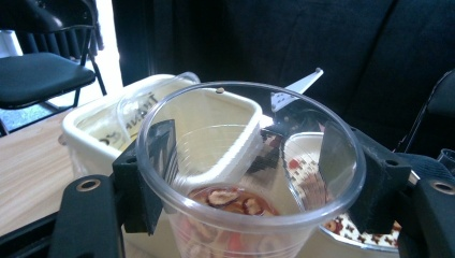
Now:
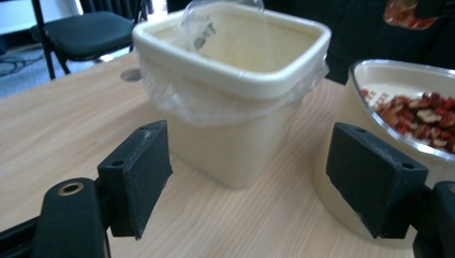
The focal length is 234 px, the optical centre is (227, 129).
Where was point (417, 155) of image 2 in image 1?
[334, 243]
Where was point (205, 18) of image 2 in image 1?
[146, 94]
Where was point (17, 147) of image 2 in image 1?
out of view
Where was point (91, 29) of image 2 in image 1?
[31, 72]
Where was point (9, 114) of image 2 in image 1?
out of view
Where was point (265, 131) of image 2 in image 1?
hidden
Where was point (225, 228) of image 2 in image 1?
out of view
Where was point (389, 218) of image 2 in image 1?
on the gripper
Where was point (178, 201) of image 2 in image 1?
out of view
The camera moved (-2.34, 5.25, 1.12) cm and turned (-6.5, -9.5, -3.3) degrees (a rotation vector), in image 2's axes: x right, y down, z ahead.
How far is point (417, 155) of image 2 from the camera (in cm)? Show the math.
Match in image 1: (334, 243)
Lens distortion: small
With the camera's turn undone = (334, 243) rotated by (6.5, 9.5, 3.3) degrees = (371, 228)
Shift in y = 228 - 155 = 73 px
Pixels from centre = 228 - 129 = 99 px
Depth = (focal length * move down - pixels from centre * move ahead) / shift = (234 * 5.25 - 99 * 1.12) / 73 = (1228.5 - 110.88) / 73 = 1117.62 / 73 = 15.3 cm
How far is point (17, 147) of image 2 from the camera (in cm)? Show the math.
Match in image 1: out of view, so can't triangulate
Depth: about 28.7 cm
